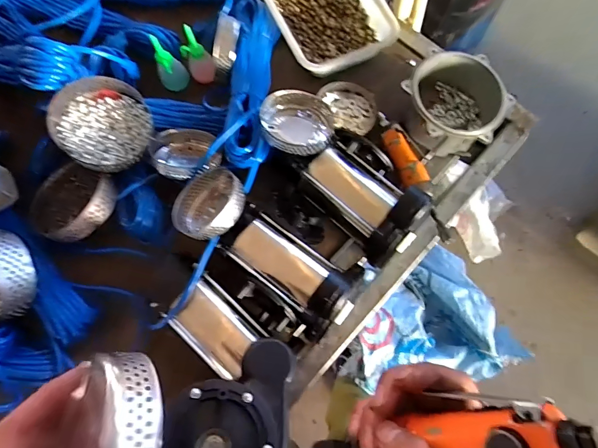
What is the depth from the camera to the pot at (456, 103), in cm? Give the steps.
Edge pixels: (411, 105), (511, 105)
Physical span parallel to the image plane ≈ 16.4 cm
Span in the image = 511 - 411 = 100 px
Focal length ≈ 380 px
Distance = focal length · physical span / span in the image = 380 · 16.4 / 100 = 62.3 cm
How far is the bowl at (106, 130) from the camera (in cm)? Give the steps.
Edge pixels: (46, 123), (153, 123)
Physical span parallel to the image plane ≈ 16.2 cm
Span in the image = 153 - 46 = 107 px
Distance = focal length · physical span / span in the image = 380 · 16.2 / 107 = 57.5 cm
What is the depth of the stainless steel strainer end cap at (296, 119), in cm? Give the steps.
Edge pixels: (260, 122), (333, 122)
Physical span parallel to the image plane ≈ 11.1 cm
Span in the image = 333 - 260 = 73 px
Distance = focal length · physical span / span in the image = 380 · 11.1 / 73 = 57.8 cm
